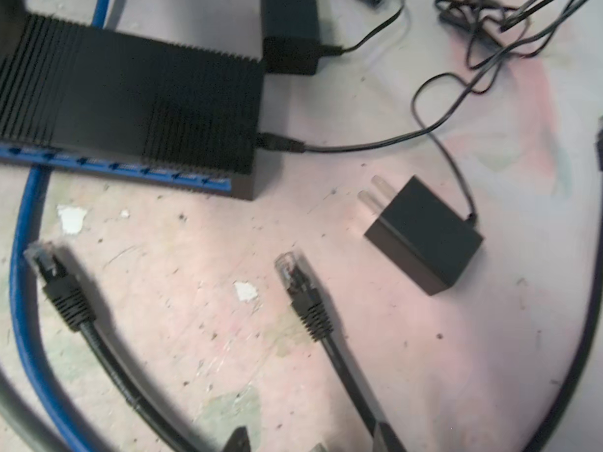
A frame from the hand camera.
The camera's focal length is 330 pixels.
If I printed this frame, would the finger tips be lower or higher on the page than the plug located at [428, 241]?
lower

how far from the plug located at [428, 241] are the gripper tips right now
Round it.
approx. 0.11 m

